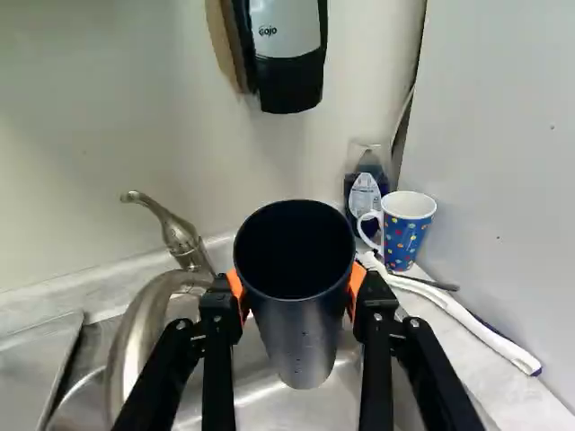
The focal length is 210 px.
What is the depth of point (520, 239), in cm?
25.4
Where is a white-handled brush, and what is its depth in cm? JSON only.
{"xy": [467, 321], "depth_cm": 31.8}
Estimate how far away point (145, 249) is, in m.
0.420
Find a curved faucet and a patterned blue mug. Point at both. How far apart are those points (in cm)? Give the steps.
Curved faucet: at (145, 328), depth: about 17.4 cm
Patterned blue mug: at (406, 235), depth: about 36.1 cm
Gap across the image: about 31.7 cm
Depth gap = 36.1 - 17.4 = 18.7 cm
Total distance = sqrt(gap across the image^2 + depth gap^2) = sqrt(31.7^2 + 18.7^2) = 36.8 cm
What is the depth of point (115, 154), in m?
0.321
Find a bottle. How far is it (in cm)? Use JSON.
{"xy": [367, 190], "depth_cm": 40.4}
